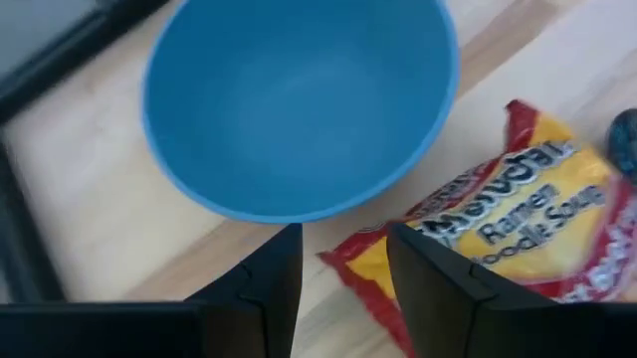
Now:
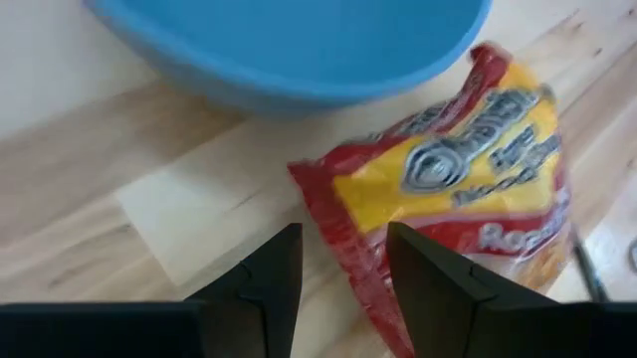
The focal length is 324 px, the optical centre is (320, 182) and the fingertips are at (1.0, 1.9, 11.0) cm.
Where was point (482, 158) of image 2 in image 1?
[470, 232]
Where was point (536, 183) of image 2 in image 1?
[545, 248]
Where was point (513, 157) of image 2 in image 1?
[508, 227]
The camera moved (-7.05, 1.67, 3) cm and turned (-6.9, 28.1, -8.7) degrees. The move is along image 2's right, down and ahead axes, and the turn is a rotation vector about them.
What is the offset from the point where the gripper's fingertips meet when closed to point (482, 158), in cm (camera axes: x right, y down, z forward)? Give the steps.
In image 1: (470, 232)
Lens distortion: small
With the camera's turn undone = (470, 232) rotated by (6.9, -28.1, 8.7) degrees = (296, 198)
Parallax in x = 296 − 482 = -186 px
Pixels from centre = 296 − 320 = -24 px
Depth = (focal length × move right − pixels from centre × move ahead) / parallax = (324 × (-7.05) − (-24) × 3) / (-186) = (-2284.2 − (-72)) / (-186) = -2212.2 / (-186) = 11.9 cm
Right of the camera = (x − centre x) × depth / focal length = (482 − 320) × 11.9 / 324 = 6.0 cm
Down from the camera = (y − centre y) × depth / focal length = (158 − 182) × 11.9 / 324 = -0.9 cm
Offset = (right, down, depth) − fingertips = (6.0, -0.9, 11.9) − (1.0, 1.9, 11.0) = (5.0, -2.8, 0.9) cm
Between the fingers? no
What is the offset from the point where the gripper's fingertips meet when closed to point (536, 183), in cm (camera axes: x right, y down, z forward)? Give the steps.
In image 1: (545, 248)
Lens distortion: small
With the camera's turn undone = (545, 248) rotated by (6.9, -28.1, 8.7) degrees = (349, 216)
Parallax in x = 349 − 536 = -187 px
Pixels from centre = 349 − 320 = 29 px
Depth = (focal length × move right − pixels from centre × move ahead) / parallax = (324 × (-7.05) − 29 × 3) / (-187) = (-2284.2 − 87) / (-187) = -2371.2 / (-187) = 12.7 cm
Right of the camera = (x − centre x) × depth / focal length = (536 − 320) × 12.7 / 324 = 8.5 cm
Down from the camera = (y − centre y) × depth / focal length = (183 − 182) × 12.7 / 324 = 0.0 cm
Offset = (right, down, depth) − fingertips = (8.5, 0.0, 12.7) − (1.0, 1.9, 11.0) = (7.5, -1.9, 1.7) cm
Between the fingers? no
